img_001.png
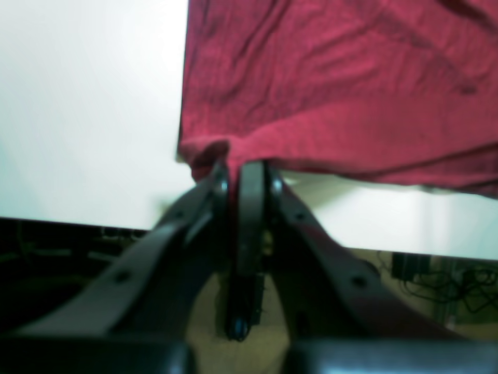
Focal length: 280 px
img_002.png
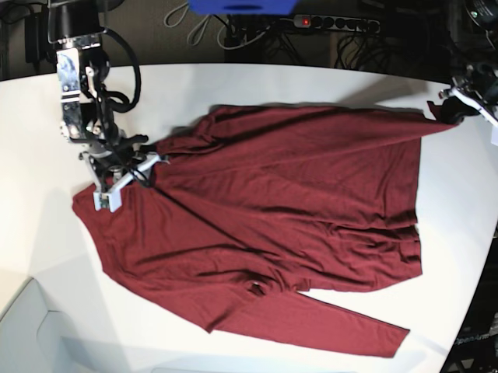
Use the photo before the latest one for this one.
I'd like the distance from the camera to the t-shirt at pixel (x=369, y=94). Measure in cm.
24.8 cm

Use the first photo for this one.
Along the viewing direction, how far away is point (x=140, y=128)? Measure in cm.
20.9 cm

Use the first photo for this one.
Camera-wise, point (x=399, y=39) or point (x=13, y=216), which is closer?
point (x=13, y=216)

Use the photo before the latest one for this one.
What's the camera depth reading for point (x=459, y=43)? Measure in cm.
28.9 cm

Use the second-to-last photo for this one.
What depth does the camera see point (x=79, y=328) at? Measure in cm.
4.7 cm

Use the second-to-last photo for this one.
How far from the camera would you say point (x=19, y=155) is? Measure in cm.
18.6 cm

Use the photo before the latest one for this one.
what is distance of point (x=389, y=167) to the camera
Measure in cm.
24.6 cm

